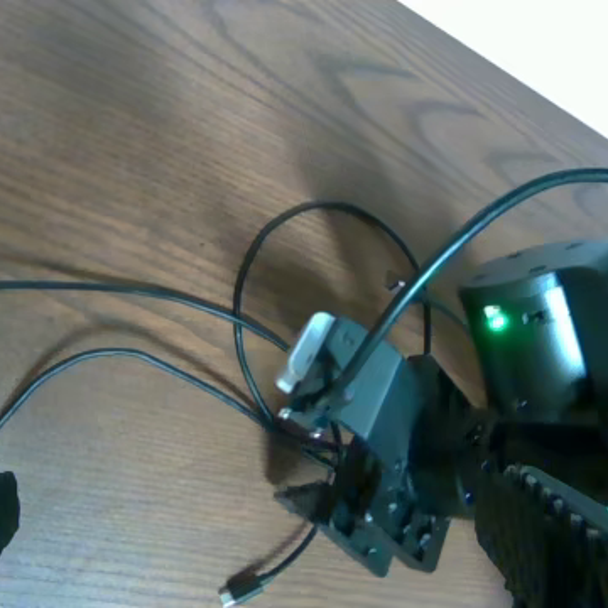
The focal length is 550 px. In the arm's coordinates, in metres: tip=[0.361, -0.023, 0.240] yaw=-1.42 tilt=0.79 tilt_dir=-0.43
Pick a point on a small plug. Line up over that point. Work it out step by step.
Small plug: at (244, 585)
Where the gripper would land: (36, 430)
Offset right in the image ≈ 0.134 m
Offset up in the image ≈ -0.100 m
Image right, in the arm's axes = (cos(yaw), sin(yaw)) = (cos(-1.42), sin(-1.42)) = (0.150, -0.989)
Image up, in the arm's axes = (-sin(yaw), cos(yaw)) = (0.989, 0.150)
Move = offset right × image right + offset up × image up = 0.134 × (0.150, -0.989) + (-0.100) × (0.989, 0.150) = (-0.079, -0.148) m
New position = tip + move = (0.361, -0.023) + (-0.079, -0.148) = (0.282, -0.171) m
Length of the move = √((-0.079)² + (-0.148)²) = 0.168 m
Lined up to begin with (within 0.02 m)? 0.168 ≥ 0.02, so no
